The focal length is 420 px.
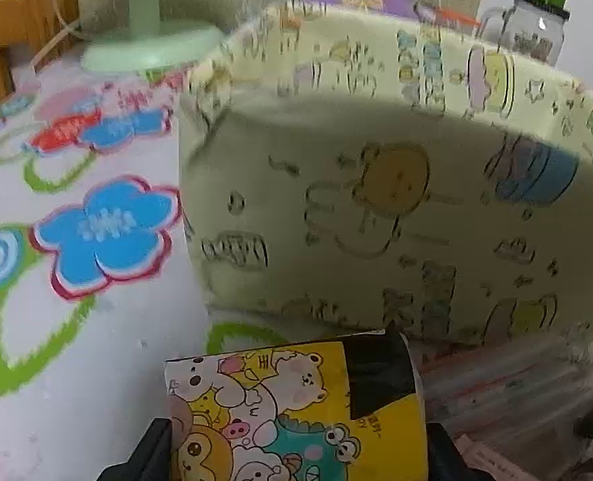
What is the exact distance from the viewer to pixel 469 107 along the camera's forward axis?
23.2cm

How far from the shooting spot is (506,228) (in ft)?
0.386

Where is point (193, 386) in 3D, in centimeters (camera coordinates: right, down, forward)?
(-2.9, 4.0, 10.9)

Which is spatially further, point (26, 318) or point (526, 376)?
point (26, 318)

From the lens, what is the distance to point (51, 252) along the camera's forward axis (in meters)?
0.190

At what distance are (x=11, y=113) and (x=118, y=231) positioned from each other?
0.249 meters

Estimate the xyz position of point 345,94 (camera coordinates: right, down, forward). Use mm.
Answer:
(12, -37, 102)

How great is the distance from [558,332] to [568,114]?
0.148 m

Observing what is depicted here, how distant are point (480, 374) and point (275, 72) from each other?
167mm

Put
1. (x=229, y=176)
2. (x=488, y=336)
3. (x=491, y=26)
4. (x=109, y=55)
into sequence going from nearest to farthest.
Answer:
(x=229, y=176) < (x=488, y=336) < (x=109, y=55) < (x=491, y=26)

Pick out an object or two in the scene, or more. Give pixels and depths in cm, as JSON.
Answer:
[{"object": "cartoon tissue pack", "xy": [291, 427], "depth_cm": 9.6}]

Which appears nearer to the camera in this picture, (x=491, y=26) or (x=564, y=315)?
(x=564, y=315)

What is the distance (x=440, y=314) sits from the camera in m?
0.149

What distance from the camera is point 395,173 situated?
110 millimetres

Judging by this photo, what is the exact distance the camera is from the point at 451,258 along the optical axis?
12.8 cm

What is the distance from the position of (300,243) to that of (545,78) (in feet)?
0.654

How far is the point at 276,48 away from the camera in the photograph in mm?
200

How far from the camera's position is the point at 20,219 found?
0.680ft
